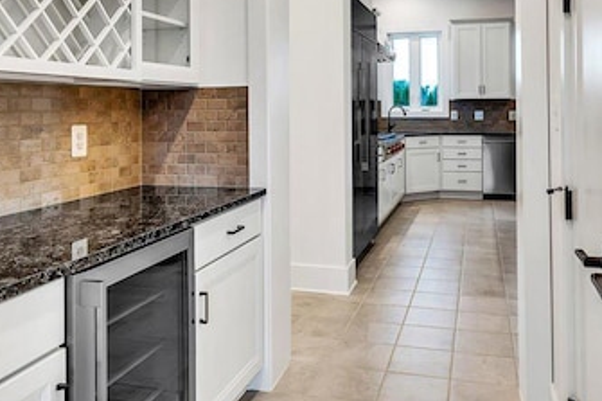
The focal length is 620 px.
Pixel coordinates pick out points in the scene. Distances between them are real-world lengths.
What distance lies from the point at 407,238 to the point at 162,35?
4.22m

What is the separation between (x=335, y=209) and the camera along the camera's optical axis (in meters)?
4.35

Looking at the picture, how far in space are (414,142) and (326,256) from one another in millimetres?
4661

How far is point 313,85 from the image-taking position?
4354mm

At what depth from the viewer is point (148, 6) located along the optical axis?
241 cm

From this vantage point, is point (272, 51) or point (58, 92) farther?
point (272, 51)

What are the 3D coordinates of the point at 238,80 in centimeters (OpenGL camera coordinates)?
(-28, 54, -269)

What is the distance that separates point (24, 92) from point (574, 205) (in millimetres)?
1806

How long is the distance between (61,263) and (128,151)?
55.5 inches

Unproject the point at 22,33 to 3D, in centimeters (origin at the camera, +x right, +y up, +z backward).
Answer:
(-75, 45, -160)

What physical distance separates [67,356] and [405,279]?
362cm

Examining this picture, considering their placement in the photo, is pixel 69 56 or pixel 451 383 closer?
pixel 69 56

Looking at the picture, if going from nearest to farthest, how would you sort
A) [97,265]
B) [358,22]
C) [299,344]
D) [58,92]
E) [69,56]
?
1. [97,265]
2. [69,56]
3. [58,92]
4. [299,344]
5. [358,22]

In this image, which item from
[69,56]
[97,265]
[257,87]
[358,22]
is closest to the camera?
[97,265]

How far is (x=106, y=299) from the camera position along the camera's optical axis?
59.0 inches

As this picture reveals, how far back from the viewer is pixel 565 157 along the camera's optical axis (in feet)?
6.62

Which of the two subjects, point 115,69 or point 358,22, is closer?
point 115,69

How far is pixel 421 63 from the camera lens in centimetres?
911

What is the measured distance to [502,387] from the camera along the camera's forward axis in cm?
293

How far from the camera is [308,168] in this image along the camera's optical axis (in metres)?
4.39

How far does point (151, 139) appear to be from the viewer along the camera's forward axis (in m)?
2.82

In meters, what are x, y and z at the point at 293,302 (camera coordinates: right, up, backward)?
(-0.05, -0.66, -4.17)

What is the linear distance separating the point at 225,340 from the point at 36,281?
1.15 meters
